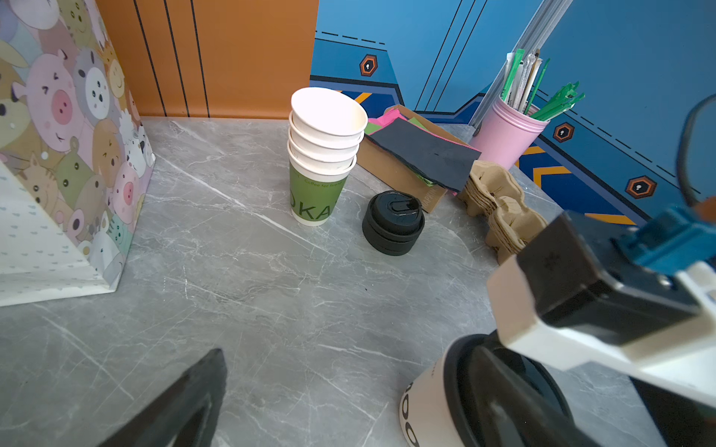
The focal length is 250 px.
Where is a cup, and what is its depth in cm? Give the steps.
Pixel: (508, 132)
Opposite edges: (482, 122), (527, 147)
Apparent size = √((527 − 482)² + (147 − 122)²) = 51 px
Physical size ≈ 10.2 cm
Distance from the camera = focal length × physical size ÷ apparent size = 250 × 10.2 ÷ 51 = 50.0 cm
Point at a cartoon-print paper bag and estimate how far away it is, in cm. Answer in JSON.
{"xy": [75, 151], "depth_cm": 20.3}
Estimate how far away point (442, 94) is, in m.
0.717
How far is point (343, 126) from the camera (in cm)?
27.8
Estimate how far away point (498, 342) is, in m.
0.183
